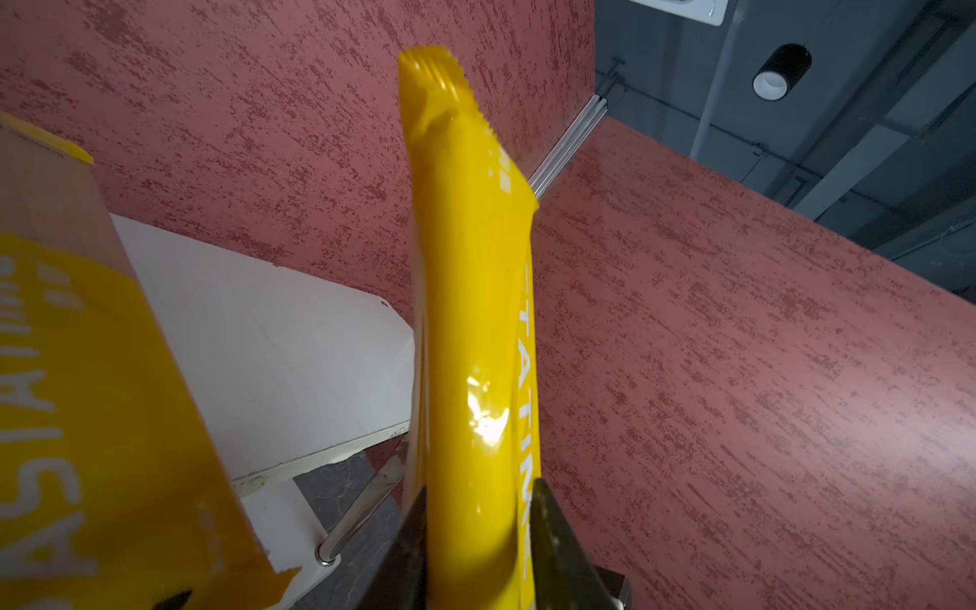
What would it take, sideways and vertically, for the arm to point at the yellow pack seen at x=476, y=395?
Correction is 0.0 inches to the left and 1.6 inches up.

What is the depth value of the yellow pack seen at x=476, y=395?
About 2.7 inches.

